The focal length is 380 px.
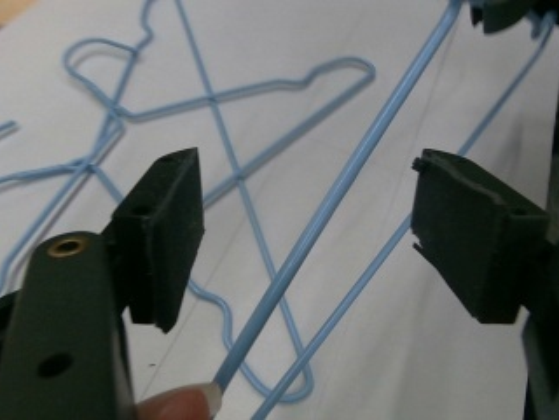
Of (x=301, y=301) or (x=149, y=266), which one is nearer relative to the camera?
(x=149, y=266)

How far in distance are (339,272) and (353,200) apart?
58 mm

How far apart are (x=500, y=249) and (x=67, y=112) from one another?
0.332 metres

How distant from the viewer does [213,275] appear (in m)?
0.248

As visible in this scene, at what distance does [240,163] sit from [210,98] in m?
0.071

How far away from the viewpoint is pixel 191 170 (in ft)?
0.333

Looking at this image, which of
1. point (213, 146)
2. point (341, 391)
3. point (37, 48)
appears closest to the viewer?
point (341, 391)

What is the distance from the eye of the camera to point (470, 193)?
0.280 ft

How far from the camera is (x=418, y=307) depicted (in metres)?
0.242

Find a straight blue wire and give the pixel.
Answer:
(334, 198)

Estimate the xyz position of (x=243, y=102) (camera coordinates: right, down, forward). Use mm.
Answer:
(-30, -92, 324)

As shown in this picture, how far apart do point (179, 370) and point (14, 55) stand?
1.042 feet

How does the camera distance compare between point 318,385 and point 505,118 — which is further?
point 505,118

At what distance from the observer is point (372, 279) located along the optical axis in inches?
9.86

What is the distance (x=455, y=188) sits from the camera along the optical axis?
9.1cm

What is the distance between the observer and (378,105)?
326 millimetres

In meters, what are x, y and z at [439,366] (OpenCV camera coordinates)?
(0.096, 0.094, 0.224)

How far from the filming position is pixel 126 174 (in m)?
0.284
